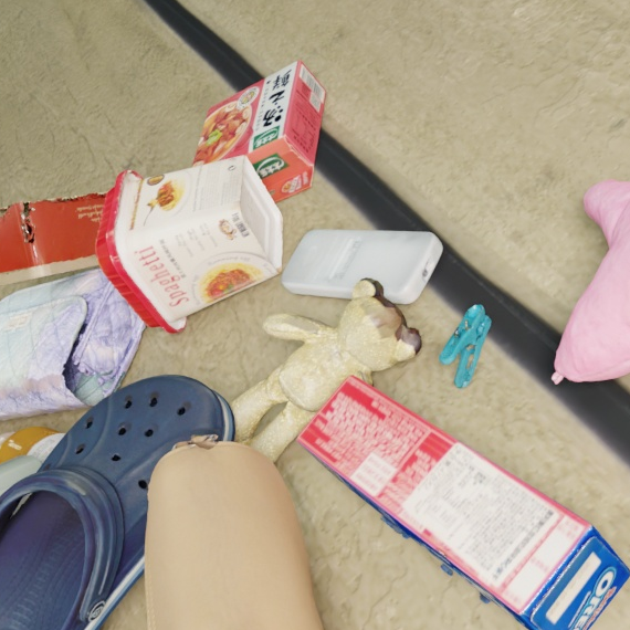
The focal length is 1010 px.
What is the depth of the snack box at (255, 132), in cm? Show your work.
Endpoints: (279, 70), (278, 202)
Real span ≈ 11.9 cm
Apparent span = √((279 - 278)² + (202 - 70)²) = 132 px
Distance from the camera = focal length × real span / apparent span = 1010 × 11.9 / 132 = 91.1 cm
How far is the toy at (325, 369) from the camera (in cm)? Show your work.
Endpoints: (235, 438), (402, 313)
Real span ≈ 13.9 cm
Apparent span = √((402 - 235)² + (438 - 313)²) = 209 px
Distance from the camera = focal length × real span / apparent span = 1010 × 13.9 / 209 = 67.2 cm
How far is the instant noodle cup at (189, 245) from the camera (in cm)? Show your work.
Endpoints: (95, 244), (282, 244)
Real span ≈ 15.3 cm
Apparent span = 282 - 95 = 187 px
Distance from the camera = focal length × real span / apparent span = 1010 × 15.3 / 187 = 82.6 cm
